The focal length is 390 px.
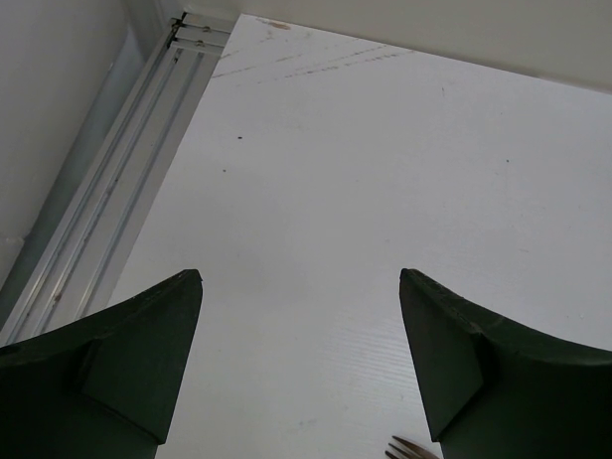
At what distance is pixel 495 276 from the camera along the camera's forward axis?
39.6 centimetres

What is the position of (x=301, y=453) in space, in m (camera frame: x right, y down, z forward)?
(-0.004, 0.185, 0.316)

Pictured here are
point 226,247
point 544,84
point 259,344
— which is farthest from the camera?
point 544,84

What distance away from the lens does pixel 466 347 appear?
83 mm

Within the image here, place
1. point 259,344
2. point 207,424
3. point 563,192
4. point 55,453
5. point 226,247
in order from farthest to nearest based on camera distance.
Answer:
point 563,192, point 226,247, point 259,344, point 207,424, point 55,453

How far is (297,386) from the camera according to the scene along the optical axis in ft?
1.11

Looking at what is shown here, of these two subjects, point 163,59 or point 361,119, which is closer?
point 361,119

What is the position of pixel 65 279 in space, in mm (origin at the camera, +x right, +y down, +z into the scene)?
(-242, 51, 391)

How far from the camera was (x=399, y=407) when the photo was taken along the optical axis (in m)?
0.34

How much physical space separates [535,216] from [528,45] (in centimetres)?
23.3

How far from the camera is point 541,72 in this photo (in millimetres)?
525

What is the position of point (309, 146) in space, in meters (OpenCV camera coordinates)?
(0.004, -0.096, 0.452)

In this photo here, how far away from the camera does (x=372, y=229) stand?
0.41 m

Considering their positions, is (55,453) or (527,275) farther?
(527,275)

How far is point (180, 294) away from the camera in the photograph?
12.7cm

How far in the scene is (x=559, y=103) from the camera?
0.51 m

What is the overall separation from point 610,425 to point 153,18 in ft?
2.30

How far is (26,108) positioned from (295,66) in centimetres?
31.0

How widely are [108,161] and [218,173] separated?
13.9cm

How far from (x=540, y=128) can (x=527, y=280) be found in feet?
0.71

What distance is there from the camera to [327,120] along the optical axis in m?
0.47

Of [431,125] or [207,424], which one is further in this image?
[431,125]

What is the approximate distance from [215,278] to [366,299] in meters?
0.15
